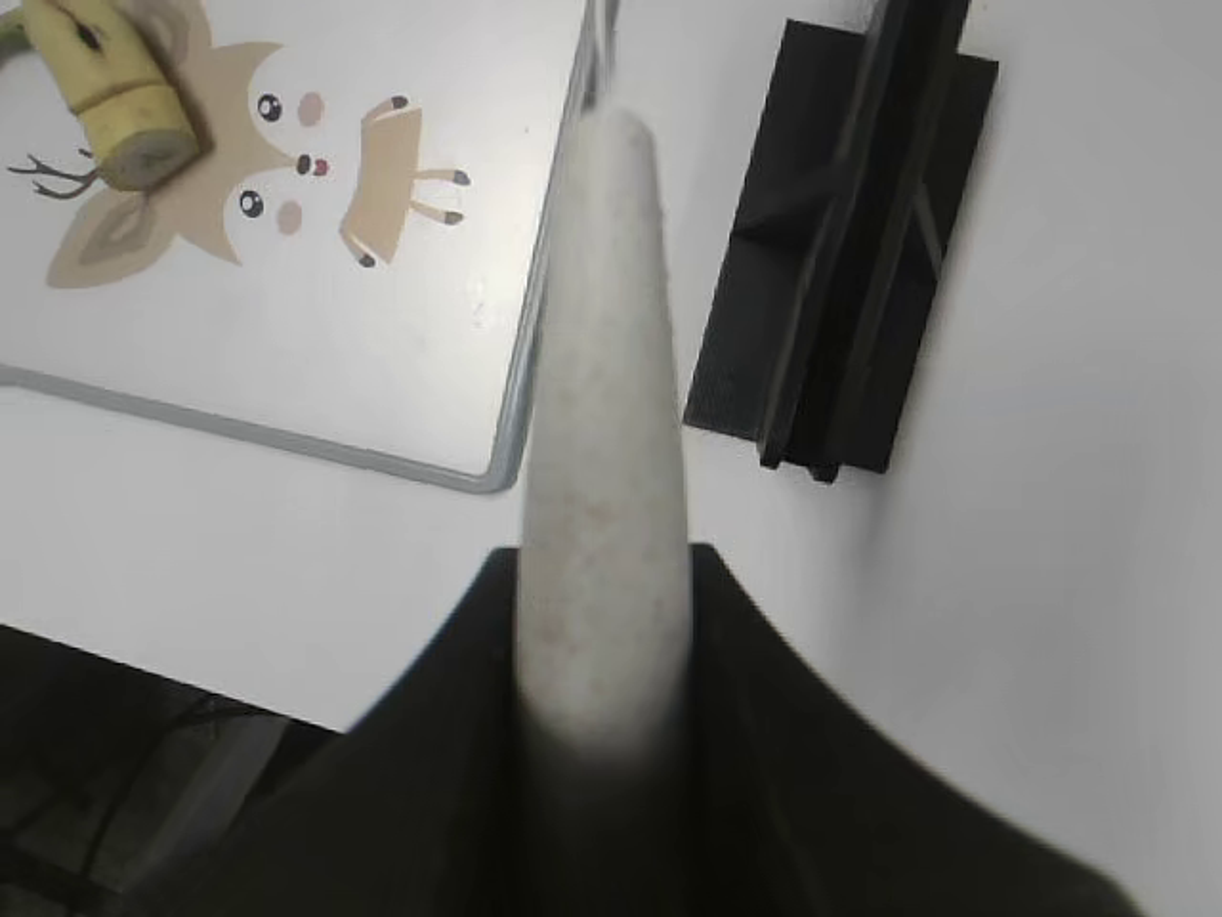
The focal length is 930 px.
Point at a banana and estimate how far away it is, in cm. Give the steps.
Position in the image: (125, 104)
Endpoints: (67, 105), (153, 59)
Size in pixels = sqrt((153 - 67)^2 + (105 - 59)^2) = 98 px
True size ≈ 3.8 cm
Depth = focal length * true size / size in pixels = 930 * 3.8 / 98 = 36.1 cm
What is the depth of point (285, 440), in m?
0.405
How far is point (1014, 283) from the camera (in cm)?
35.9
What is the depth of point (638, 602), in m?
0.092
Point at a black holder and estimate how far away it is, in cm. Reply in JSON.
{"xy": [871, 125], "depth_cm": 27.1}
